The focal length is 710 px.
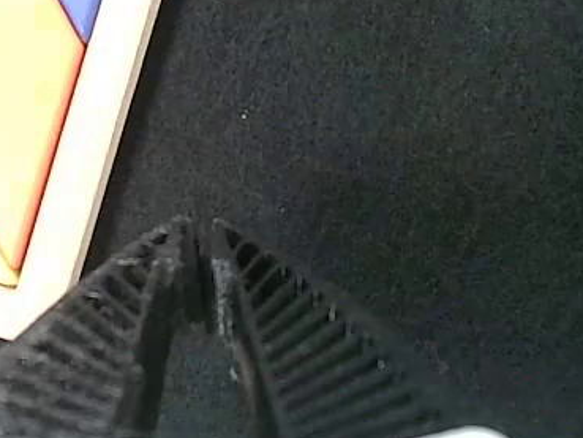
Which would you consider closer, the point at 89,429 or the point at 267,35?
the point at 89,429

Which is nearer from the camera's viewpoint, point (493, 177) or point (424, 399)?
point (424, 399)

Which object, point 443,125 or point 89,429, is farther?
point 443,125

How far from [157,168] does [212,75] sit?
0.93 inches

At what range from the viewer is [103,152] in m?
0.150

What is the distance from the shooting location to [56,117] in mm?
150

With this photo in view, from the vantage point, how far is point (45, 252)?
151mm

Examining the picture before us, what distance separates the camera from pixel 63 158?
15.0 centimetres

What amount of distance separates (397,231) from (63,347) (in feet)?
0.262

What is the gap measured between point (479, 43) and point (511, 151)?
0.97 inches

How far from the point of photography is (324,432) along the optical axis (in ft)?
0.289

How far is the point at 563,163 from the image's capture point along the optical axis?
15.8 cm

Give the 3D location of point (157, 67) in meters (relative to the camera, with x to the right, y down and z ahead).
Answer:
(-0.029, -0.033, 0.152)

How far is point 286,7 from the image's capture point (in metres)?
0.152

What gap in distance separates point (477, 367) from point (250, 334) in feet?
0.243

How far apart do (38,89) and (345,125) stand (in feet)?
0.217

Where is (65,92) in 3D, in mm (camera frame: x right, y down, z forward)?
(-48, -27, 149)

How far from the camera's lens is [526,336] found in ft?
0.524

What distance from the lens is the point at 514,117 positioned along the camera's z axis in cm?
15.6

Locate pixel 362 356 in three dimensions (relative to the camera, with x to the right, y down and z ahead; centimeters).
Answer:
(1.0, 1.9, 9.9)

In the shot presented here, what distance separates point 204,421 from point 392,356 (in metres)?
0.072
